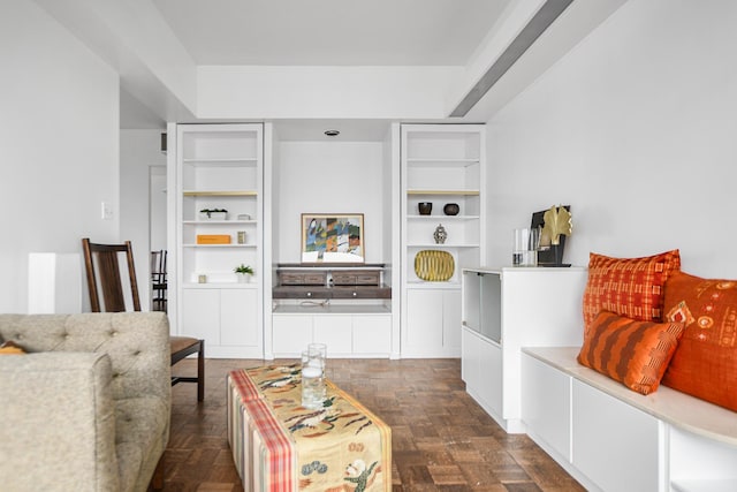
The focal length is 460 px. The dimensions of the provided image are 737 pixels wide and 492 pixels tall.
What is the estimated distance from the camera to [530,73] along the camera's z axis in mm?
3512

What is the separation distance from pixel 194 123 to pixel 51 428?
417 centimetres

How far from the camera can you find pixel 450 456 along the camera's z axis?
2488mm

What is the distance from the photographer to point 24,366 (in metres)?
1.15

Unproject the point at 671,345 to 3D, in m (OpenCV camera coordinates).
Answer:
(1.20, 0.39, 1.82)

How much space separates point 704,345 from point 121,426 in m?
2.18

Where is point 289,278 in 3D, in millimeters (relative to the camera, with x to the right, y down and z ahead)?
(-897, 367, 5238)

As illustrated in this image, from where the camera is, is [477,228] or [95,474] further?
[477,228]

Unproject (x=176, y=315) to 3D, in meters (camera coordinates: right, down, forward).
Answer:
(-2.01, 0.72, 4.82)

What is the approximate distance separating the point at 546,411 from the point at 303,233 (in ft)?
11.7

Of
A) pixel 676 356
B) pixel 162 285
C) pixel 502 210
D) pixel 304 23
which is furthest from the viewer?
pixel 162 285

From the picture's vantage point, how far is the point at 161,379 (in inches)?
81.1

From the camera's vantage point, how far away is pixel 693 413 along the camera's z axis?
1.58m

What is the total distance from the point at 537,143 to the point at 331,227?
2582 millimetres

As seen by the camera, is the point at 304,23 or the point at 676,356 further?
the point at 304,23

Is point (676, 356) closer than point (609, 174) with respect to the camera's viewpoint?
Yes

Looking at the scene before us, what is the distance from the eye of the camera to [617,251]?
260 centimetres

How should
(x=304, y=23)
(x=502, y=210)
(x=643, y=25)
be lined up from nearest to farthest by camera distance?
(x=643, y=25), (x=304, y=23), (x=502, y=210)

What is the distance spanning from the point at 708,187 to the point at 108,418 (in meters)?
2.39

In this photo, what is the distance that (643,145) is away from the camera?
94.5 inches

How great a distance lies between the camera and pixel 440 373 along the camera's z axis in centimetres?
425

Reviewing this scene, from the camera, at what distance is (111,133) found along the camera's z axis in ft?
11.3

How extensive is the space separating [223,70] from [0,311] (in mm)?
3052
